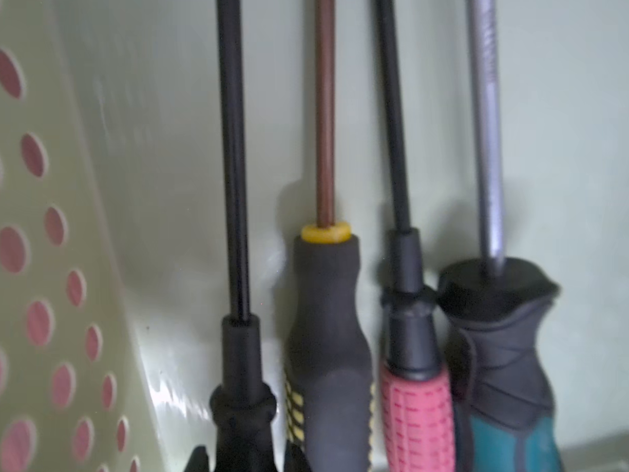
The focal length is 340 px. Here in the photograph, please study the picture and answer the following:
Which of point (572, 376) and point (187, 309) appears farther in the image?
point (572, 376)

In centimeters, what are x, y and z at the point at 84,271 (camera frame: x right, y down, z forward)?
(-6.3, 0.9, 8.4)

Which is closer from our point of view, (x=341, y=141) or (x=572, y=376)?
(x=341, y=141)

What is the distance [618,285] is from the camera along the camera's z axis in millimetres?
142

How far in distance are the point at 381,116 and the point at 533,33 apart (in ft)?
0.144

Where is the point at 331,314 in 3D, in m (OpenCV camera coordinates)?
(0.004, 0.021, 0.102)

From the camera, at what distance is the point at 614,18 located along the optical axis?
4.52 inches

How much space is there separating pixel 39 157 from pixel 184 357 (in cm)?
7.5

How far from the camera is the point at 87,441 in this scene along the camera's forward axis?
0.076m

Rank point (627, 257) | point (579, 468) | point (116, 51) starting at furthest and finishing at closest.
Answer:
1. point (579, 468)
2. point (627, 257)
3. point (116, 51)

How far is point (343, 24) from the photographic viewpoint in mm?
99

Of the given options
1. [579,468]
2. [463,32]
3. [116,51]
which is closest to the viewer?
[116,51]

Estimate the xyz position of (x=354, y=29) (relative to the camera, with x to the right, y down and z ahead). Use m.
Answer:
(0.009, -0.051, 0.100)

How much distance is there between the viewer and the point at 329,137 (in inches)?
3.99

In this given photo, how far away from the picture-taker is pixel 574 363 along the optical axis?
149mm

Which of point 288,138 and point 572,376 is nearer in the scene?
point 288,138

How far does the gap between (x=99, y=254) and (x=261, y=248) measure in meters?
0.049

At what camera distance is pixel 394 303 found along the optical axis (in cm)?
11.3

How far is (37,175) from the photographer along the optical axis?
0.069m

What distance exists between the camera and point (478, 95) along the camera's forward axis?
0.107 meters

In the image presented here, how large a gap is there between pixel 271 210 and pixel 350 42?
48 mm

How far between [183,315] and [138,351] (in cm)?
2.1

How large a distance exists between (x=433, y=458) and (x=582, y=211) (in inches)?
3.50
